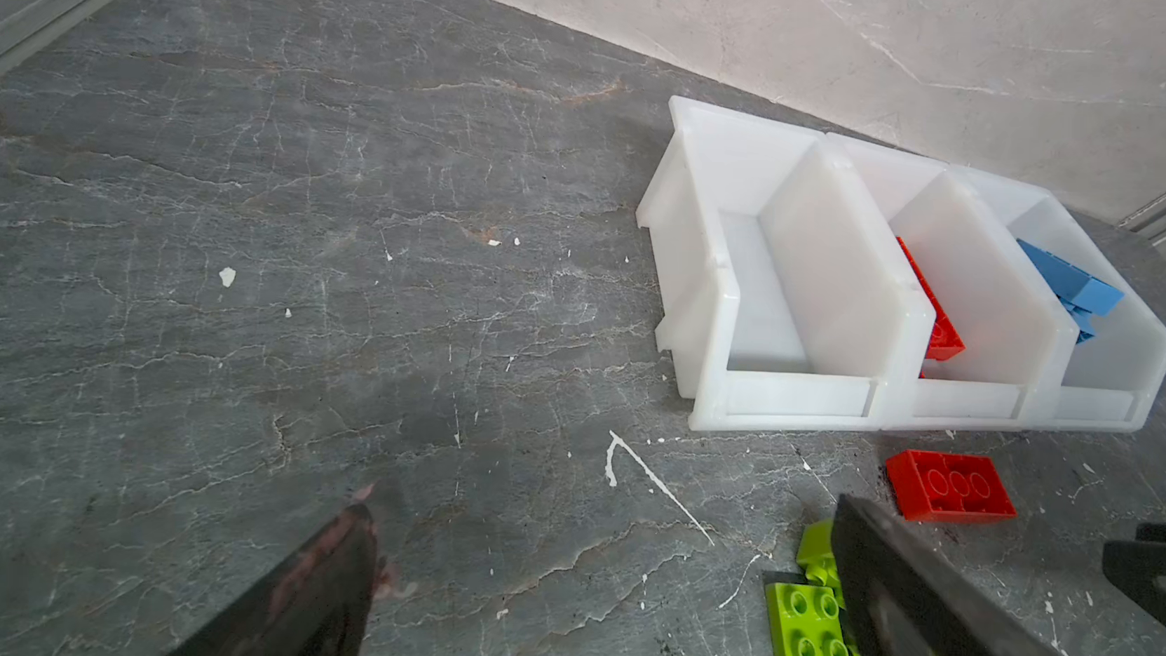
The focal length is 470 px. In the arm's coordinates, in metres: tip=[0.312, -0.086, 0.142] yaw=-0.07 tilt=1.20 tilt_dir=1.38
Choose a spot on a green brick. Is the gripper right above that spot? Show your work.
Green brick: pixel (810, 649)
Going straight down, the gripper lands at: (510, 627)
Gap right in the picture ≈ 0.130 m
Gap up in the picture ≈ -0.006 m
Picture right, in the arm's axes = (cos(yaw), sin(yaw)) = (cos(-0.07), sin(-0.07)) = (0.998, -0.070)
Picture up, in the arm's axes = (-sin(yaw), cos(yaw)) = (0.070, 0.998)
Move = gap right · picture right + gap up · picture up = 0.130 · (0.998, -0.070) + (-0.006) · (0.070, 0.998) = (0.129, -0.015) m
Target = tip + move = (0.312, -0.086) + (0.129, -0.015) = (0.441, -0.101) m
Distance to move = √(0.129² + (-0.015)²) = 0.130 m
Lined up (within 0.02 m)? 0.130 ≥ 0.02, so no
